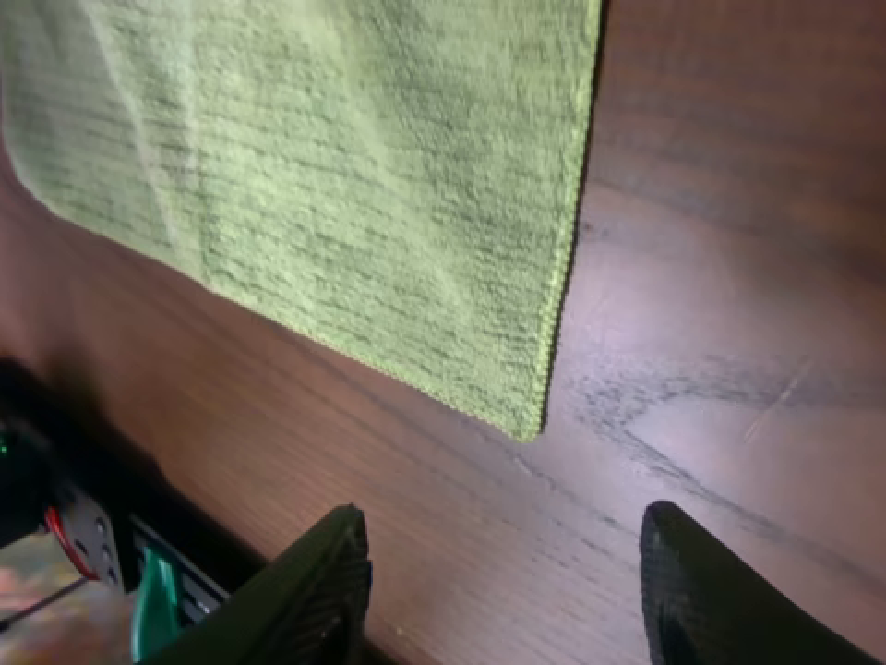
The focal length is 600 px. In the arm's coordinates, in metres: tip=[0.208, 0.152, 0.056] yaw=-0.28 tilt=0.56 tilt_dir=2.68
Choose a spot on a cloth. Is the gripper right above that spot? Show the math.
Cloth: pixel (320, 148)
Spot straight below the gripper: (646, 389)
Gap right in the image: about -0.109 m
Gap up in the image: about 0.057 m
Image right, in the arm's axes = (cos(yaw), sin(yaw)) = (cos(-0.28), sin(-0.28)) = (0.961, -0.276)
Image up, in the arm's axes = (-sin(yaw), cos(yaw)) = (0.276, 0.961)
Move = gap right * image right + gap up * image up = -0.109 * (0.961, -0.276) + 0.057 * (0.276, 0.961) = (-0.089, 0.085) m
Target = tip + move = (0.208, 0.152) + (-0.089, 0.085) = (0.119, 0.237) m
Length of the move = sqrt((-0.089)^2 + 0.085^2) = 0.123 m
Lined up (within 0.02 m)? 0.123 >= 0.02, so no
